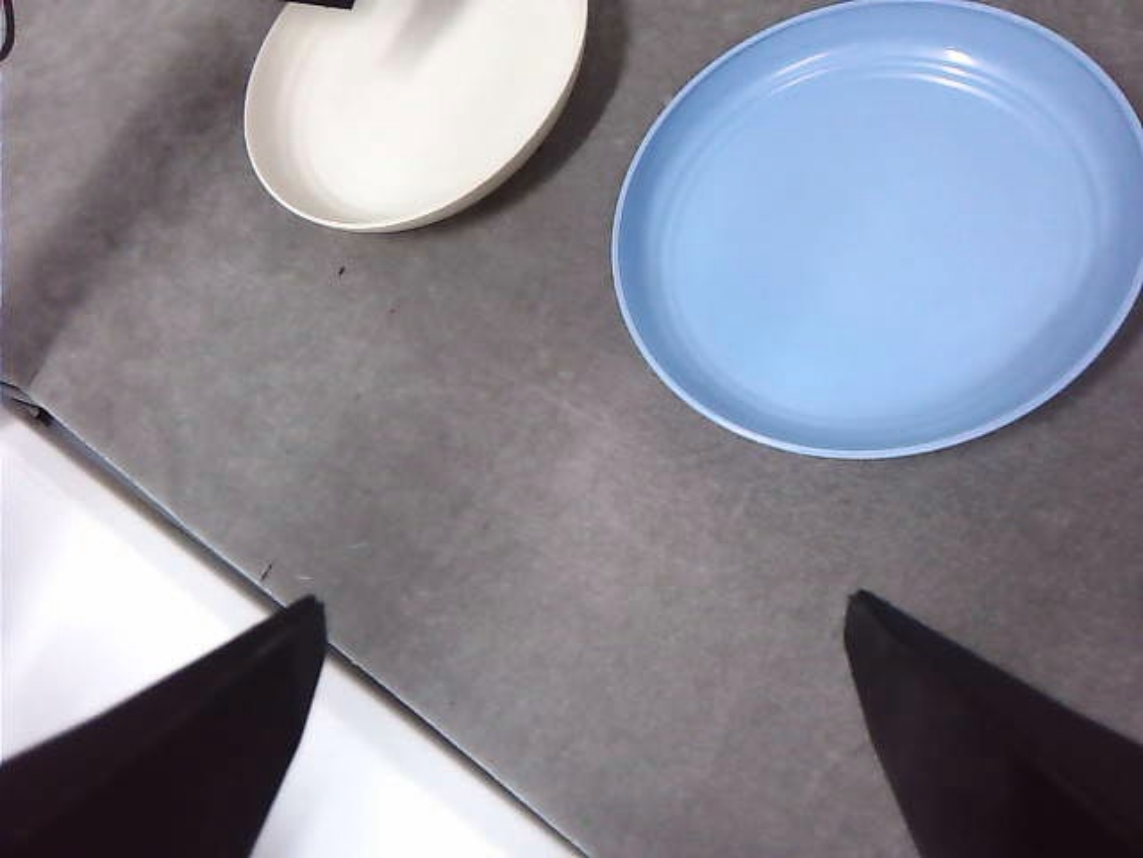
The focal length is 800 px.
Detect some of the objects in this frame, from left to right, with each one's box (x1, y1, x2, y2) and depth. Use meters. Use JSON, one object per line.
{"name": "white oval bowl", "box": [245, 0, 588, 232], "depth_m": 0.445}
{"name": "blue plate", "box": [613, 0, 1143, 458], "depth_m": 0.339}

